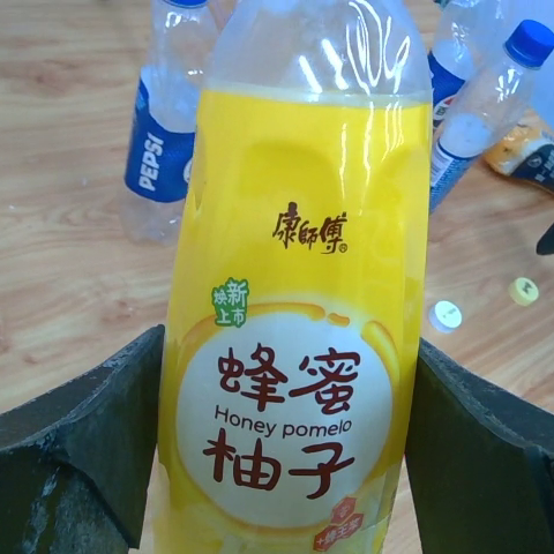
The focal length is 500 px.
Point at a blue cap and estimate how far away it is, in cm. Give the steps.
Location: (532, 40)
Endpoints: (513, 31), (548, 56)
Apparent size = sqrt((548 - 513)^2 + (56 - 31)^2) = 43 px
Physical size: about 3.0 cm
Distance = focal length * physical size / apparent size = 500 * 3.0 / 43 = 34.9 cm
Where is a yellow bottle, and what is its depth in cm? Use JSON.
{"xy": [294, 317], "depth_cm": 9.3}
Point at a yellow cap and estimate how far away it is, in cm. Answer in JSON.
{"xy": [522, 287], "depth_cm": 53.2}
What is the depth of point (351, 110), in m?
0.087
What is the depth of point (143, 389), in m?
0.111
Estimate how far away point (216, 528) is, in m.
0.108
